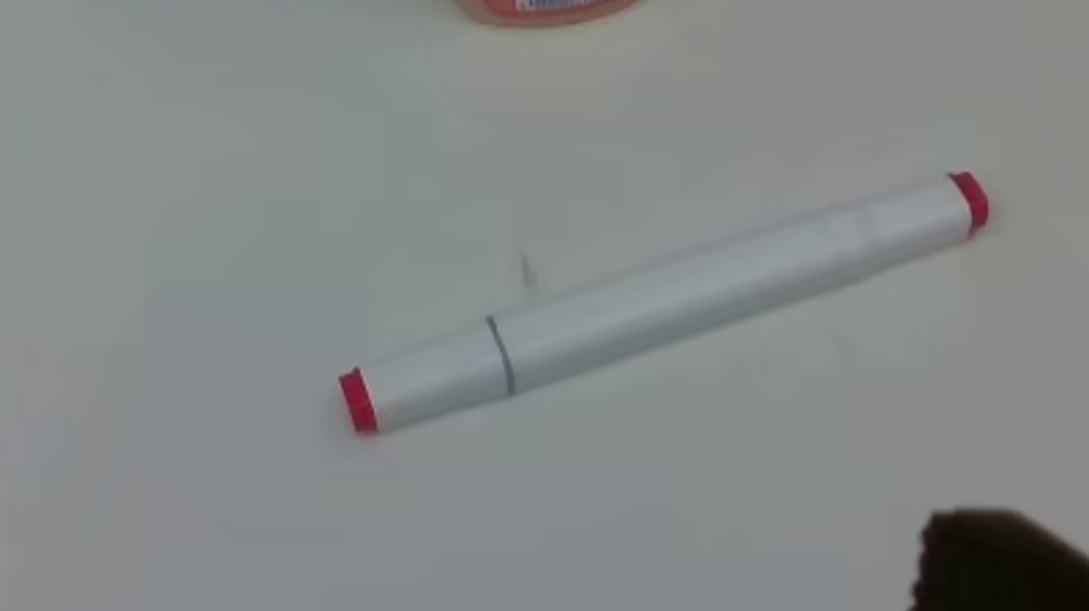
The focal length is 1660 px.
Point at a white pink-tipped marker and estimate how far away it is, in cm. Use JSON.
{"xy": [661, 298], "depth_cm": 38.3}
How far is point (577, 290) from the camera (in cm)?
39.1
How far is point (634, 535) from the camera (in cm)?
36.2
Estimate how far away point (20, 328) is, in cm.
40.8
